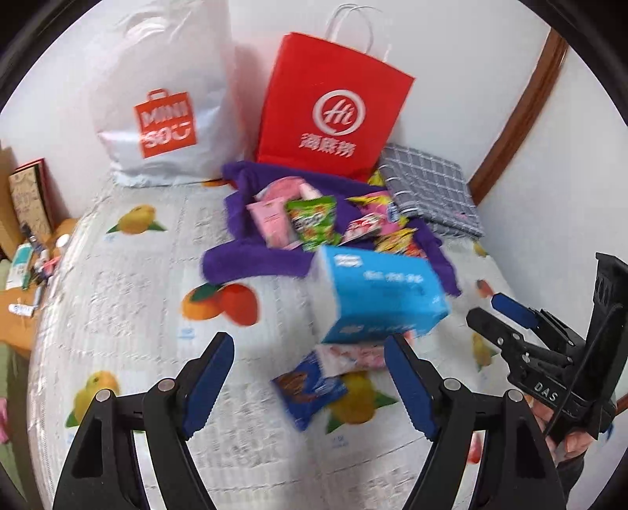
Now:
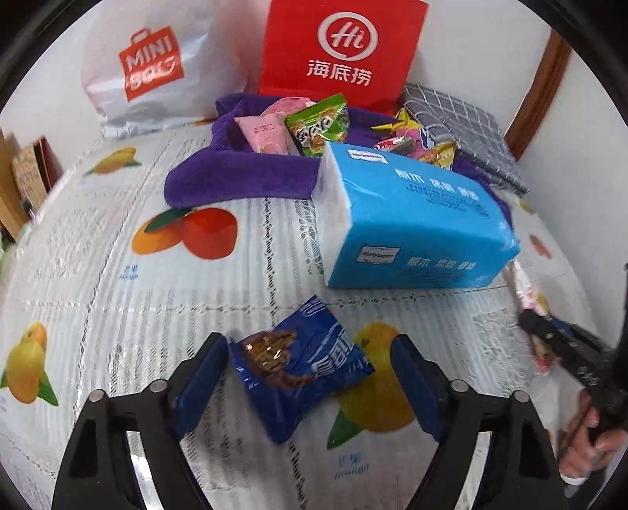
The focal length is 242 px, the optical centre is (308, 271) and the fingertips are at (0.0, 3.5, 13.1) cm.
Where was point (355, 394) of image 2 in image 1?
[339, 404]
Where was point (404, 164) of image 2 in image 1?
[371, 263]
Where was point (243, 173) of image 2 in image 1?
[259, 261]
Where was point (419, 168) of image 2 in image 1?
[382, 263]
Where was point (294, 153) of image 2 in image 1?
[292, 238]
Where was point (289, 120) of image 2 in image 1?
[288, 206]
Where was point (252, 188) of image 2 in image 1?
[266, 271]
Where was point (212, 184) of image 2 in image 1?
[237, 268]
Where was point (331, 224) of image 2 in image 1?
[323, 307]
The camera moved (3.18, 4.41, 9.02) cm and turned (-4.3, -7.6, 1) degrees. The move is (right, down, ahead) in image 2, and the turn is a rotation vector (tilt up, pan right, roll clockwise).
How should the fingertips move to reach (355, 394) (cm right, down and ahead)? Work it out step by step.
Match in image 1: (339, 404)
Lens distortion: noticeable, but triangulation still works here
With the camera's turn undone = (339, 404) rotated by (4.3, 7.6, -1) degrees = (373, 384)
Disparity in x = 373 - 355 = 18 px
Pixels from centre = 373 - 308 = 65 px
Depth = (focal length * move right - pixels from centre * move ahead) / disparity = (242 * 3.18 - 65 * 9.02) / 18 = (769.56 - 586.3) / 18 = 183.26 / 18 = 10.2 cm
Right of the camera ≈ 2.2 cm
Down from the camera ≈ 5.8 cm
Offset = (right, down, depth) - fingertips = (2.2, 5.8, 10.2) - (0.0, 3.5, 13.1) = (2.2, 2.3, -2.9) cm
Between the fingers? maybe
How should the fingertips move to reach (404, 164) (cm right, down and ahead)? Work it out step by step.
Match in image 1: (371, 263)
Lens distortion: too large to triangulate
Depth by eye ≈ 14.4 cm
Right of the camera ≈ 6.5 cm
Down from the camera ≈ -7.3 cm
Offset = (right, down, depth) - fingertips = (6.5, -7.3, 14.4) - (0.0, 3.5, 13.1) = (6.5, -10.8, 1.3) cm
Between the fingers? no
